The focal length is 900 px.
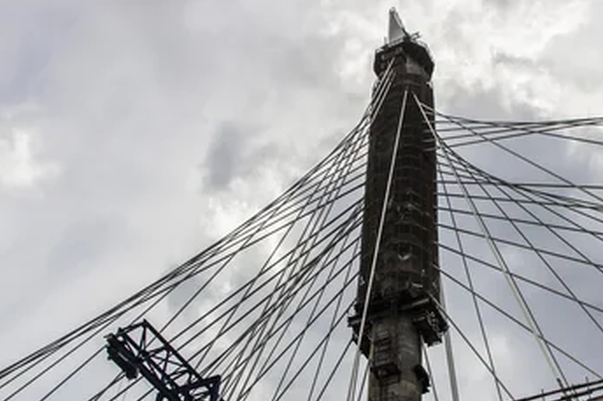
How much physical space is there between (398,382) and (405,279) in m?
4.83

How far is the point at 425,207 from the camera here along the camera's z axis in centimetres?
4035

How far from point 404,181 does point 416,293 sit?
6.03 m

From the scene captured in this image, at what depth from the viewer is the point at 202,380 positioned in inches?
1353

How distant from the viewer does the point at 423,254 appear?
1520 inches

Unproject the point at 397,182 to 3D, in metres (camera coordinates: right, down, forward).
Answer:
(4.32, -0.80, 40.71)

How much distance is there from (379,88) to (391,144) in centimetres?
403

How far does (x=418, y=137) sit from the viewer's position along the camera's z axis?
42651mm

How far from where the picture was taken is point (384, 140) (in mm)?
43344

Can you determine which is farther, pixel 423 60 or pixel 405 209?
pixel 423 60

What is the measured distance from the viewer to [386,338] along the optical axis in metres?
35.8

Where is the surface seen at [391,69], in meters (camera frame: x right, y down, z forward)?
(4.63, -6.71, 46.39)

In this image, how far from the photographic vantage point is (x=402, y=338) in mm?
35636

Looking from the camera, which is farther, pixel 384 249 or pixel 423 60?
pixel 423 60

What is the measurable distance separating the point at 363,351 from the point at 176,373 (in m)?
7.99

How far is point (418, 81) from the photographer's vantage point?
45698 millimetres

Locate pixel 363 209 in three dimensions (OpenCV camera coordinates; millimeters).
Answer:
(2755, 384, 39813)

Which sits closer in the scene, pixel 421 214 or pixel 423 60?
pixel 421 214

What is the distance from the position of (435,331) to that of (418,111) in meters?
12.5

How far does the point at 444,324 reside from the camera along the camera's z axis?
36382 millimetres

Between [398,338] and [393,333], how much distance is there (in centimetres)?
34
